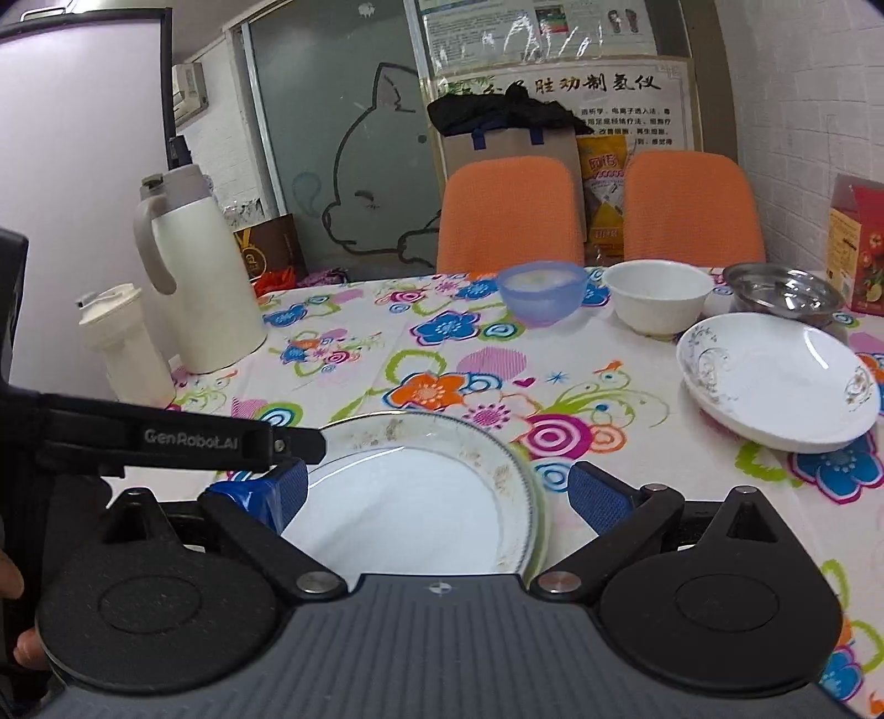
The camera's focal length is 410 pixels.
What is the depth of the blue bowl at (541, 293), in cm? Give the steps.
Actual size ~ 8.6 cm
Edges: (503, 301), (587, 283)
Apparent size = sqrt((587 - 503)**2 + (301 - 283)**2) = 86 px
Depth = focal length * actual size / apparent size = 410 * 8.6 / 86 = 41.0 cm
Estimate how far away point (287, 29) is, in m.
1.246
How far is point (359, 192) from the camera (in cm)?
158.6
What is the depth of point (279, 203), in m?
1.713
